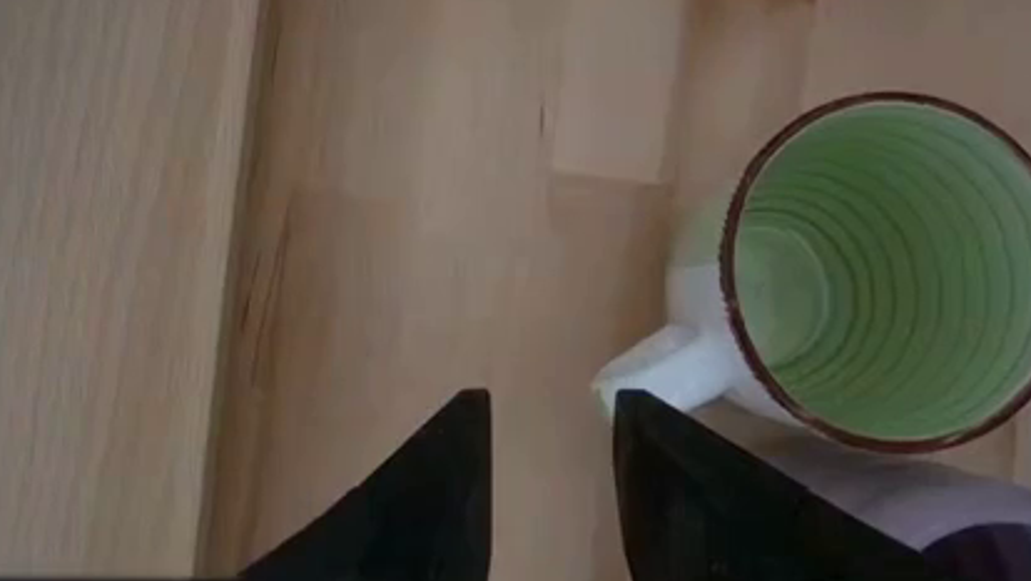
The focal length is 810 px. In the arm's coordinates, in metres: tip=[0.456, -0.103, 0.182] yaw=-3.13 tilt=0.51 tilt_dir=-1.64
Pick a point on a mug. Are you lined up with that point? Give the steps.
Mug: pixel (875, 273)
Where the gripper would land: (501, 427)
Gap right in the image ~ 0.117 m
Gap up in the image ~ 0.048 m
Image right, in the arm's axes = (cos(yaw), sin(yaw)) = (cos(-3.13), sin(-3.13)) = (-1.000, -0.012)
Image up, in the arm's axes = (-sin(yaw), cos(yaw)) = (0.012, -1.000)
Move = gap right * image right + gap up * image up = 0.117 * (-1.000, -0.012) + 0.048 * (0.012, -1.000) = (-0.116, -0.049) m
Goal = tip + move = (0.456, -0.103) + (-0.116, -0.049) = (0.340, -0.152) m
Length of the move = sqrt((-0.116)**2 + (-0.049)**2) = 0.126 m
Lined up (within 0.02 m)? 0.126 >= 0.02, so no
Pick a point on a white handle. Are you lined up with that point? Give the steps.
White handle: pixel (681, 362)
Where the gripper would land: (501, 427)
Gap right in the image ~ 0.042 m
Gap up in the image ~ 0.017 m
Image right, in the arm's axes = (cos(yaw), sin(yaw)) = (cos(-3.13), sin(-3.13)) = (-1.000, -0.012)
Image up, in the arm's axes = (-sin(yaw), cos(yaw)) = (0.012, -1.000)
Move = gap right * image right + gap up * image up = 0.042 * (-1.000, -0.012) + 0.017 * (0.012, -1.000) = (-0.042, -0.018) m
Goal = tip + move = (0.456, -0.103) + (-0.042, -0.018) = (0.414, -0.121) m
Length of the move = sqrt((-0.042)**2 + (-0.018)**2) = 0.046 m
Lined up (within 0.02 m)? 0.046 >= 0.02, so no
